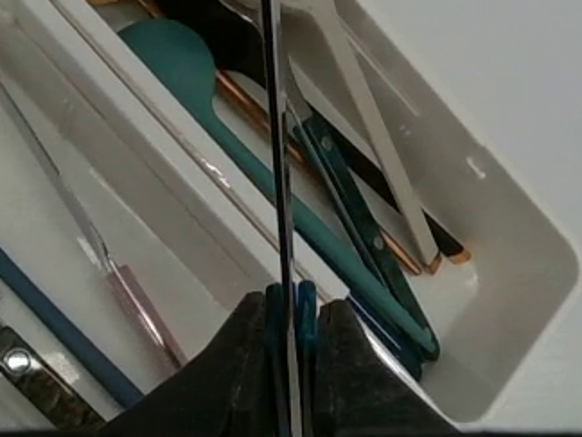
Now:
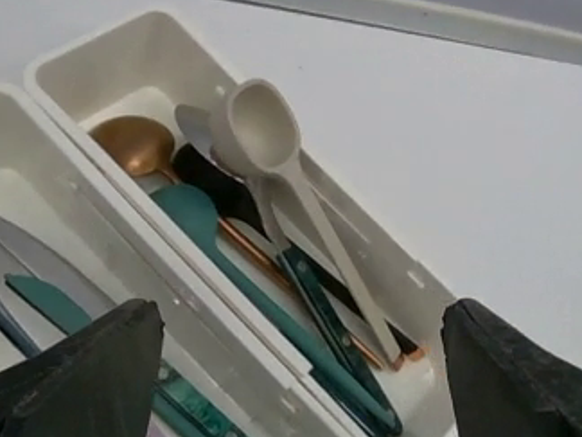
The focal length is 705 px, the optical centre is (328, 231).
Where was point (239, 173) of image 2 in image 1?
[247, 7]
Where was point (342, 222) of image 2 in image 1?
[382, 84]
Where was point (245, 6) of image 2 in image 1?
out of view
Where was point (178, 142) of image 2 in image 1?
out of view
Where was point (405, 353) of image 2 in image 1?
[444, 254]
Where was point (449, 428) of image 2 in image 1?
[508, 361]
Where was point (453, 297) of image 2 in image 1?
[523, 194]
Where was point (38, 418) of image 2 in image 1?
on the gripper
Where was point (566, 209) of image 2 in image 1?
out of view
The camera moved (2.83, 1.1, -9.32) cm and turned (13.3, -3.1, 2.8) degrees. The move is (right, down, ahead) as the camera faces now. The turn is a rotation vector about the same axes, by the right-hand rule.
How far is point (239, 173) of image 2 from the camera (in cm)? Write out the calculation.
Match in image 1: (247, 7)
Lens distortion: small
Corrected for the turn = (247, 7) rotated by (-13.3, 3.1, -2.8) degrees = (282, 181)
Disparity in x = 282 − 239 = 43 px
Pixels from centre = 282 − 328 = -46 px
Depth = (focal length × move right − pixels from centre × move ahead) / disparity = (705 × 2.83 − (-46) × (-9.32)) / 43 = (1995.15 − 428.72) / 43 = 1566.43 / 43 = 36.4 cm
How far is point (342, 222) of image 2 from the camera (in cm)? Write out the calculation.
Match in image 1: (382, 84)
Lens distortion: small
Corrected for the turn = (382, 84) rotated by (-13.3, 3.1, -2.8) degrees = (416, 246)
Disparity in x = 416 − 342 = 74 px
Pixels from centre = 416 − 328 = 88 px
Depth = (focal length × move right − pixels from centre × move ahead) / disparity = (705 × 2.83 − 88 × (-9.32)) / 74 = (1995.15 − (-820.16)) / 74 = 2815.31 / 74 = 38.0 cm
